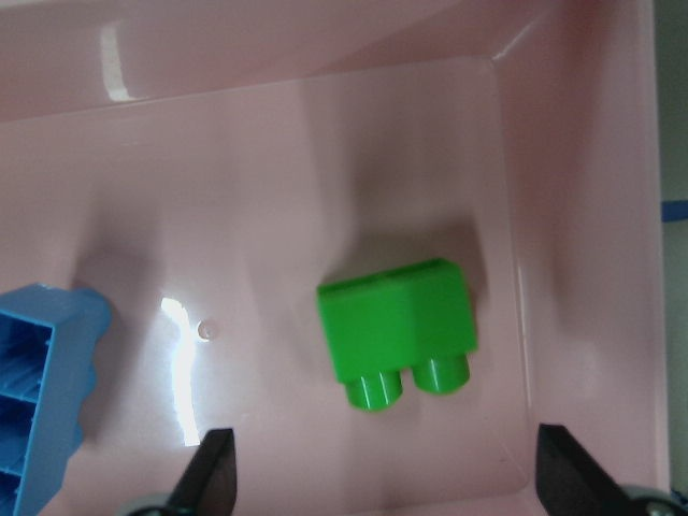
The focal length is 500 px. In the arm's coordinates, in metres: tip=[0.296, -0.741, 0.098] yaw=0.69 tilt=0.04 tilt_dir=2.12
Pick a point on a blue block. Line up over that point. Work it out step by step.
Blue block: at (37, 309)
Where the gripper would land: (372, 378)
Gap right in the image ≈ -0.136 m
Gap up in the image ≈ 0.037 m
Image right, in the arm's axes = (cos(yaw), sin(yaw)) = (cos(0.69), sin(0.69)) = (0.771, 0.637)
Image up, in the arm's axes = (-sin(yaw), cos(yaw)) = (-0.637, 0.771)
Move = gap right × image right + gap up × image up = -0.136 × (0.771, 0.637) + 0.037 × (-0.637, 0.771) = (-0.128, -0.058) m
New position = tip + move = (0.296, -0.741) + (-0.128, -0.058) = (0.168, -0.799) m
Distance to move = √((-0.128)² + (-0.058)²) = 0.141 m
Lined up already (within 0.02 m)? 0.141 ≥ 0.02, so no
